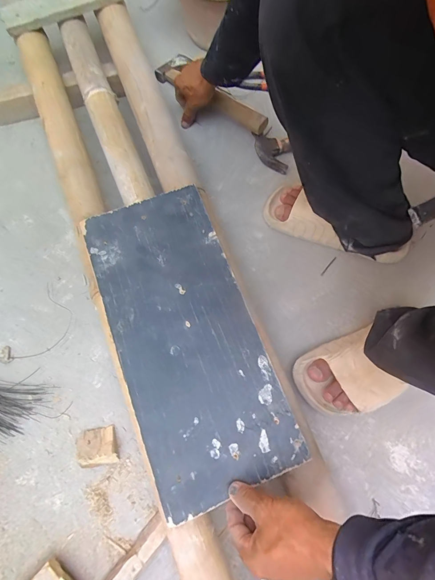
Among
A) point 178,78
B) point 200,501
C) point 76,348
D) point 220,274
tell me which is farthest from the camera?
point 178,78

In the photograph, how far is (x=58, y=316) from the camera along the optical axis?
0.568m

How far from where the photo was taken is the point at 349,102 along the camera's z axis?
31.1 centimetres

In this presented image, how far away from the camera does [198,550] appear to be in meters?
0.387

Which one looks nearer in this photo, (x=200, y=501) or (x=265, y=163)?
(x=200, y=501)

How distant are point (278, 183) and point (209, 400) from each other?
473 millimetres

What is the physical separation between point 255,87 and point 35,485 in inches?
36.21

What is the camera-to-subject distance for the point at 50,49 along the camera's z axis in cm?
62.7

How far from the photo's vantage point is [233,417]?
16.56 inches

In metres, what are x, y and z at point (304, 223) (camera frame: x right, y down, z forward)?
(0.170, -0.128, 0.596)

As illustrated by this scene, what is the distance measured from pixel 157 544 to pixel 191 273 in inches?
15.91

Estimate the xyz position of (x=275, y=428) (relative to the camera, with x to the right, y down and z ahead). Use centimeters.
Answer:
(7.9, 18.9, 41.7)

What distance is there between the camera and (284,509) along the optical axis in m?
0.318

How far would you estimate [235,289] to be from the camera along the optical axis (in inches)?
18.65

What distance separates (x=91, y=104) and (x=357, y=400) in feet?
2.304

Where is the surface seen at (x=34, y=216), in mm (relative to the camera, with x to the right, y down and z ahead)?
(-390, -157, 653)

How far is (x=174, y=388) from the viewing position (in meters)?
0.425

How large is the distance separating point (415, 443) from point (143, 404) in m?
0.473

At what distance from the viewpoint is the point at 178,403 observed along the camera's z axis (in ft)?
1.376

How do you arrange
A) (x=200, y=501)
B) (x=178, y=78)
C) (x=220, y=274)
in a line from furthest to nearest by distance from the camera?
(x=178, y=78) → (x=220, y=274) → (x=200, y=501)

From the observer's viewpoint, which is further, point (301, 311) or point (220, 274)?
point (301, 311)

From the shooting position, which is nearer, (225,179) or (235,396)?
(235,396)

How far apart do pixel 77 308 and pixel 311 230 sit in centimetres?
47.3
